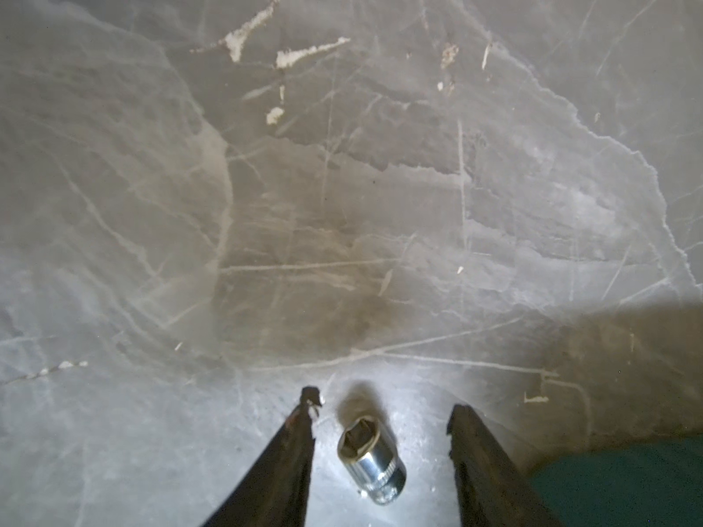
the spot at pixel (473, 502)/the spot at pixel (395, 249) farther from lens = The spot at pixel (395, 249)
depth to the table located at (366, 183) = 0.12 m
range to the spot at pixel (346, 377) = 0.12 m
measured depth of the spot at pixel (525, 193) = 0.12 m
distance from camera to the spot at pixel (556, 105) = 0.12 m
